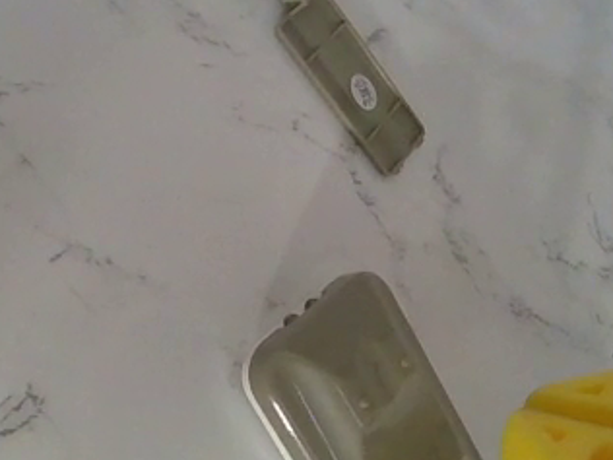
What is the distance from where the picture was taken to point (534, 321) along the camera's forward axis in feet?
0.874

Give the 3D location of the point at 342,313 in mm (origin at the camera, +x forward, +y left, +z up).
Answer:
(192, -8, -21)

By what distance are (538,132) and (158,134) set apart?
15.2cm

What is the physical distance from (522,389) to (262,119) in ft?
0.410

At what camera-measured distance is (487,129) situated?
0.883ft

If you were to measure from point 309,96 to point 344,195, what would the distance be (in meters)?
0.030

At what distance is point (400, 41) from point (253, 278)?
97 millimetres

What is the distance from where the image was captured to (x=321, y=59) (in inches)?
8.89

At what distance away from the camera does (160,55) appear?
7.64 inches

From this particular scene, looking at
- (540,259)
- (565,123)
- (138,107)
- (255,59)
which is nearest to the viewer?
(138,107)

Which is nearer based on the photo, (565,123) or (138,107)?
(138,107)

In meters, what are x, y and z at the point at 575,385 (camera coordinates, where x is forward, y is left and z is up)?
(0.185, -0.062, -0.036)

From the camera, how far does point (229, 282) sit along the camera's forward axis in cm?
19.5

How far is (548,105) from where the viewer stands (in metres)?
0.292

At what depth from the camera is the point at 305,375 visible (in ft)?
0.590

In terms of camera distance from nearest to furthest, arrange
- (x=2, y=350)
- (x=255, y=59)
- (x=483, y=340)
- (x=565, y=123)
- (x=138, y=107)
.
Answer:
(x=2, y=350) < (x=138, y=107) < (x=255, y=59) < (x=483, y=340) < (x=565, y=123)

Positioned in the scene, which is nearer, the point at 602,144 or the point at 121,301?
the point at 121,301

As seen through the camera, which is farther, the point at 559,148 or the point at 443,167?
the point at 559,148

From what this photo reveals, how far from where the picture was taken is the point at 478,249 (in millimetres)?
256

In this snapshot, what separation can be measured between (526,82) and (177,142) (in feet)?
0.482

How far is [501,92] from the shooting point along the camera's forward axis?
277mm

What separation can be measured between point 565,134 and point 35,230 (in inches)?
8.04

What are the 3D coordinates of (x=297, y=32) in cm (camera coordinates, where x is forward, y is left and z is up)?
(22.2, 0.3, 5.6)
